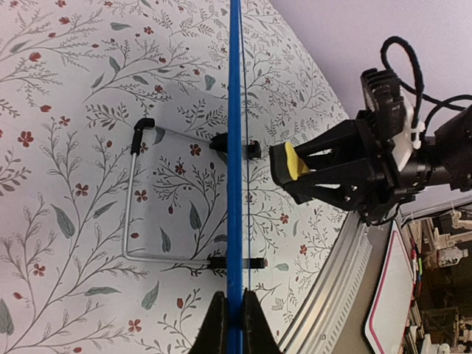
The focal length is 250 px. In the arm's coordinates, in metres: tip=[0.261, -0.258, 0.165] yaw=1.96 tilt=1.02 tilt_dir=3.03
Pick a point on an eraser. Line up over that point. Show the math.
Eraser: pixel (294, 164)
Spot straight below the gripper: (130, 280)
Offset right in the image ≈ 0.099 m
Offset up in the image ≈ 0.104 m
Image right, in the arm's axes = (cos(yaw), sin(yaw)) = (cos(1.96), sin(1.96)) = (-0.379, 0.925)
Image up, in the arm's axes = (-sin(yaw), cos(yaw)) = (-0.925, -0.379)
Move = offset right × image right + offset up × image up = 0.099 × (-0.379, 0.925) + 0.104 × (-0.925, -0.379) = (-0.134, 0.052) m
Goal = tip + move = (0.261, -0.258) + (-0.134, 0.052) = (0.127, -0.206) m
Distance to move = √((-0.134)² + 0.052²) = 0.144 m
Lined up already (within 0.02 m)? 0.144 ≥ 0.02, so no
